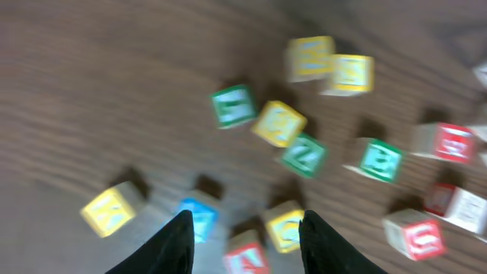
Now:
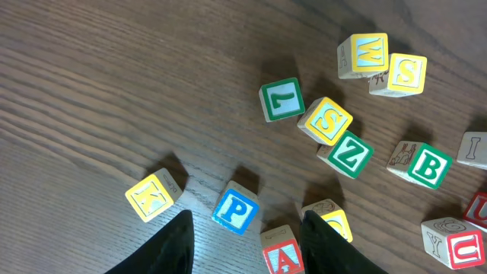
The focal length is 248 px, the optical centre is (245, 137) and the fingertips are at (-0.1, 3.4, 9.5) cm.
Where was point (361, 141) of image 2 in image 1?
[315, 141]
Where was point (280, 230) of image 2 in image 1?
[245, 234]
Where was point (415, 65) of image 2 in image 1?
[360, 64]
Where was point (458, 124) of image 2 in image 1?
[409, 118]
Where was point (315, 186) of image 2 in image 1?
[277, 188]
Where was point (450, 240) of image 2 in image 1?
[407, 231]
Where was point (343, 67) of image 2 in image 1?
[292, 71]
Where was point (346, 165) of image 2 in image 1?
[303, 165]
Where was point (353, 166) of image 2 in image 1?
[310, 166]
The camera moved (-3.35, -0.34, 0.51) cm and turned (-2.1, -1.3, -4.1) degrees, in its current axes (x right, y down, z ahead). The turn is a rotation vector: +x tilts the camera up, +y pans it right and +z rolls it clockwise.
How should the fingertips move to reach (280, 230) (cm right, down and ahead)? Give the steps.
In image 1: (245, 234)
Lens distortion: small
Without the rotation = (245, 234) rotated by (2.1, 1.3, 4.1) degrees = (244, 224)
Shift in x = 244 - 280 = -36 px
Pixels from centre = 244 - 245 = -1 px
Depth = (focal length · move right - pixels from centre · move ahead) / shift = (248 · (-3.35) - (-1) · 0.51) / (-36) = (-830.8 - (-0.51)) / (-36) = -830.29 / (-36) = 23.1 cm
Right of the camera = (x - centre x) · depth / focal length = (280 - 245) · 23.1 / 248 = 3.3 cm
Down from the camera = (y - centre y) · depth / focal length = (230 - 137) · 23.1 / 248 = 8.7 cm
Offset = (right, down, depth) - fingertips = (3.3, 8.7, 23.1) - (-0.1, 3.4, 9.5) = (3.4, 5.3, 13.6) cm
Is that point where the fingertips would close? no
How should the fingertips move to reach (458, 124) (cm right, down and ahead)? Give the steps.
In image 1: (409, 118)
Lens distortion: small
Without the rotation = (409, 118) rotated by (2.1, 1.3, 4.1) degrees = (419, 121)
Shift in x = 419 - 458 = -39 px
Pixels from centre = 419 - 245 = 174 px
Depth = (focal length · move right - pixels from centre · move ahead) / shift = (248 · (-3.35) - 174 · 0.51) / (-39) = (-830.8 - 88.74) / (-39) = -919.54 / (-39) = 23.6 cm
Right of the camera ≈ 20.5 cm
Down from the camera ≈ -1.2 cm
Offset = (right, down, depth) - fingertips = (20.5, -1.2, 23.6) - (-0.1, 3.4, 9.5) = (20.6, -4.6, 14.1) cm
Is that point where the fingertips would close? no
